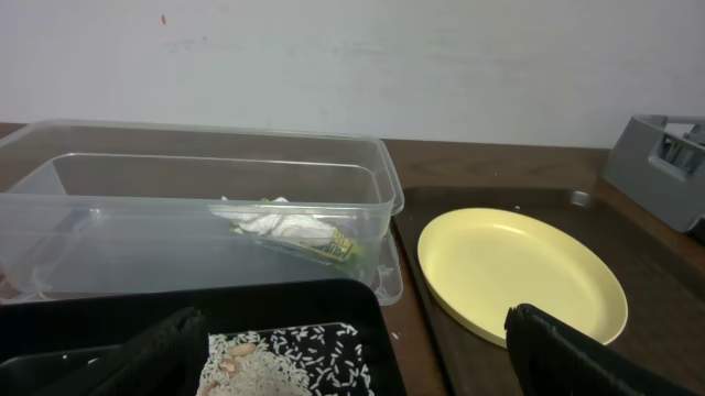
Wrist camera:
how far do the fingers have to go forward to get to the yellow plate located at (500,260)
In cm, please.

22.8 cm

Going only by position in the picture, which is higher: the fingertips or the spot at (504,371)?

the fingertips

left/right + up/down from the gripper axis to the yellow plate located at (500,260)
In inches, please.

5.8 in right / 5.7 in down

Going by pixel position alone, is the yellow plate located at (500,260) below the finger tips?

no

